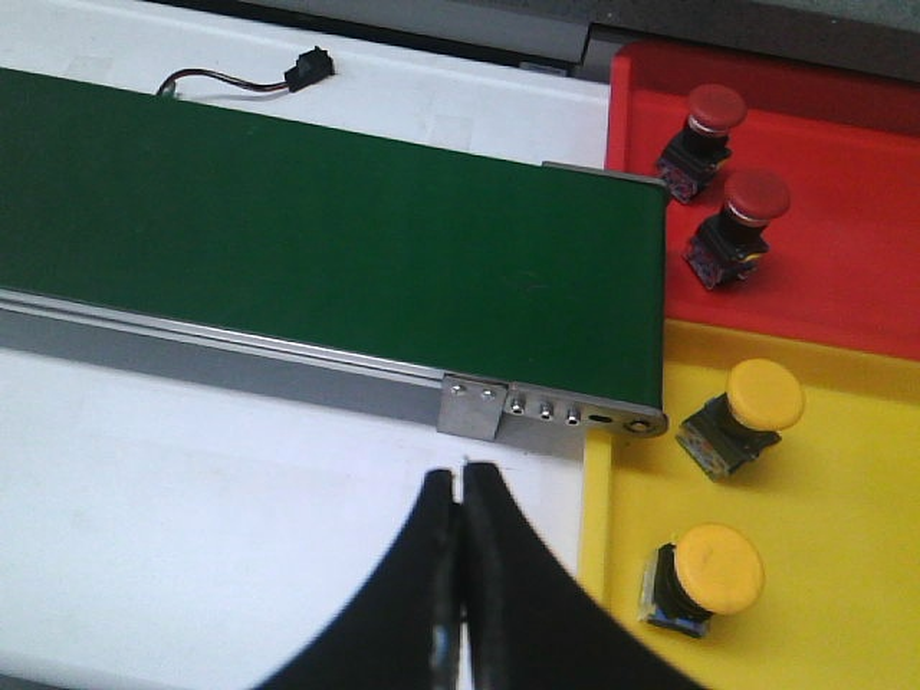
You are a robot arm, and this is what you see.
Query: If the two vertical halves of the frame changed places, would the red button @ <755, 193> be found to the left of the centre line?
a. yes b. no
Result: a. yes
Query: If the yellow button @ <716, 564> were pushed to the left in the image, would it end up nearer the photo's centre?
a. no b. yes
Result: b. yes
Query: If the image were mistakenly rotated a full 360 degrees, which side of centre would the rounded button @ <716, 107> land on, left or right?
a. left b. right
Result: b. right
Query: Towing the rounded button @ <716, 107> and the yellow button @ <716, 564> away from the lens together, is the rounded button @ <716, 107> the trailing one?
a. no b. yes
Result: a. no
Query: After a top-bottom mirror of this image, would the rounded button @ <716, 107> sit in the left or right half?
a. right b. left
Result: a. right
